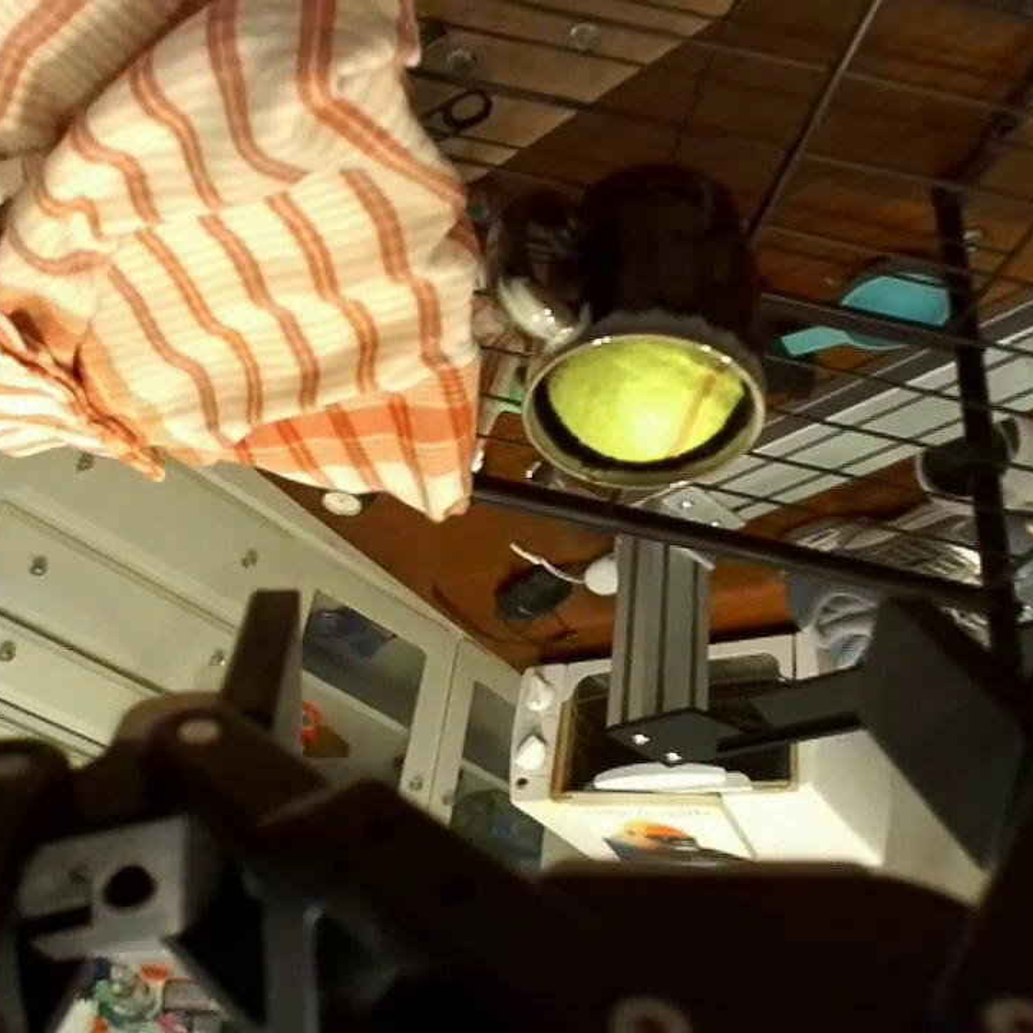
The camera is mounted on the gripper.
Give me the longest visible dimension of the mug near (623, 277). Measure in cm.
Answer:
~10.1 centimeters
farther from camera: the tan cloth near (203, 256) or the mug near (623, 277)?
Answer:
The tan cloth
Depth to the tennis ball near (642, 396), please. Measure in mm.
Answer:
~321 millimeters
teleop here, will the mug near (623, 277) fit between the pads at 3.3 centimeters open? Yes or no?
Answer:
No
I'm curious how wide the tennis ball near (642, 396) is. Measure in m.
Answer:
~0.058 meters
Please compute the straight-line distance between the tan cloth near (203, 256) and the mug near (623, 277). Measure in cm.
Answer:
~16.4 centimeters
